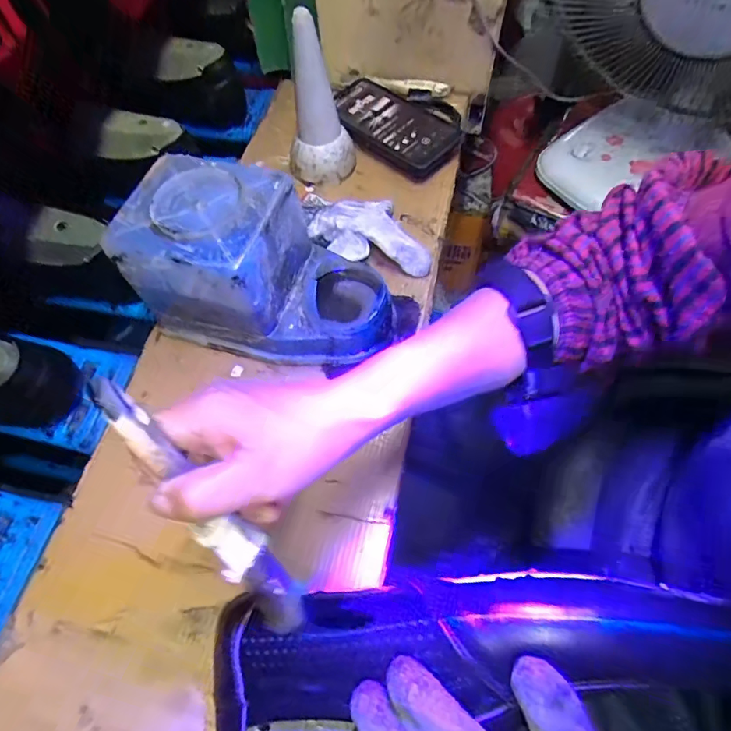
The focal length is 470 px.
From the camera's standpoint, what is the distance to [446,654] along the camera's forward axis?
0.21 meters

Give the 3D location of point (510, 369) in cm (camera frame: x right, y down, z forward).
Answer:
(8.7, 0.3, 28.2)

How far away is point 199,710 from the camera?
0.954ft

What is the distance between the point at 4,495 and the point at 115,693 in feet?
0.63

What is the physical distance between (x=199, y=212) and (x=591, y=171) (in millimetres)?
608

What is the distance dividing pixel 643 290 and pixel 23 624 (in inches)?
17.37

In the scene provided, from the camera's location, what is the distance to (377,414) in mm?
242

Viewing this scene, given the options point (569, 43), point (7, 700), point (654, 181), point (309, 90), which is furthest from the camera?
point (569, 43)

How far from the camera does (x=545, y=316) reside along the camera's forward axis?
0.28m

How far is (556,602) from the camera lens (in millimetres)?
209

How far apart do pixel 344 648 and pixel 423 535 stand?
362 mm

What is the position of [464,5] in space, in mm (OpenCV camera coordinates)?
(102, -372, 485)

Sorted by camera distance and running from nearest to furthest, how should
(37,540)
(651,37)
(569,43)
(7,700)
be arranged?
1. (7,700)
2. (37,540)
3. (651,37)
4. (569,43)

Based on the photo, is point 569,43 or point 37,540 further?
point 569,43

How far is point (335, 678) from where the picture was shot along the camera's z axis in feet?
0.75

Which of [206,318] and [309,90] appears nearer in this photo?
[206,318]

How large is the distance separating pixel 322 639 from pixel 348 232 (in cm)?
32.1

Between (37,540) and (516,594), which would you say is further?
(37,540)

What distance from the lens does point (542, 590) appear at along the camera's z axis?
0.22 m

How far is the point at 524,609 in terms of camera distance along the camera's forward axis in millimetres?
208

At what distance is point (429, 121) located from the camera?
0.51 metres

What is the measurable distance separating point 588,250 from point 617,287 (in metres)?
0.03

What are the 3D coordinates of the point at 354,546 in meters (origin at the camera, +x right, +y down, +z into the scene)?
(-0.007, 0.127, 0.328)
